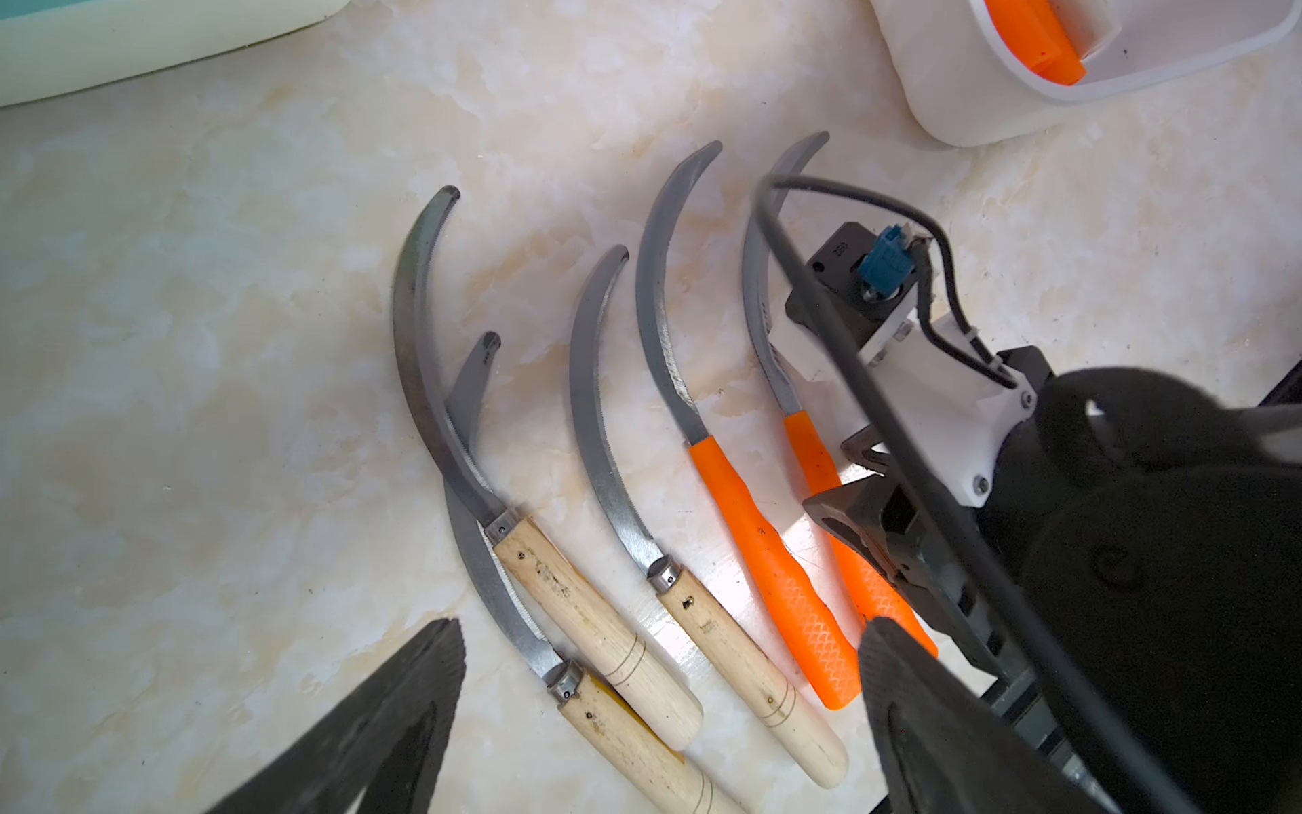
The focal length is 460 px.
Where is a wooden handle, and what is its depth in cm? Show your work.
Position in the image: (599, 631)
Opposite edges: (508, 534), (694, 736)
Size in the image = sqrt((694 - 508)^2 + (736 - 534)^2) = 275 px
Physical size ≈ 12.3 cm
Depth = focal length * physical size / size in the image = 460 * 12.3 / 275 = 20.6 cm
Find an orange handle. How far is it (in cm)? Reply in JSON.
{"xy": [824, 654], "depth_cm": 23.2}
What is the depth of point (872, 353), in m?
0.149
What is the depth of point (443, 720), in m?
0.092
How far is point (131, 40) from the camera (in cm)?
19.2
